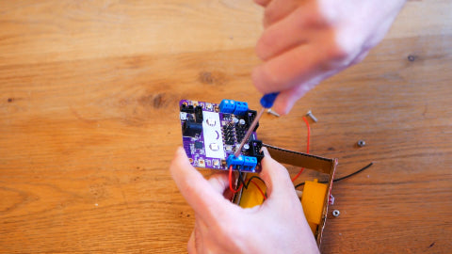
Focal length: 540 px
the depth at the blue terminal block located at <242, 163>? Depth: 38.7 centimetres.
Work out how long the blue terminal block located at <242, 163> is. 2.2 centimetres end to end.
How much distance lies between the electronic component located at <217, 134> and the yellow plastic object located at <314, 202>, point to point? That's roughly 8.9 centimetres.
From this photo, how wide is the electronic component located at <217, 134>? 5.7 centimetres, roughly.
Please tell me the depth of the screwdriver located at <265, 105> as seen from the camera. About 34.7 centimetres from the camera.
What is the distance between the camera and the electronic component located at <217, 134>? Approximately 40.5 centimetres.
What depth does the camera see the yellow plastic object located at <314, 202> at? Close to 41.0 centimetres.
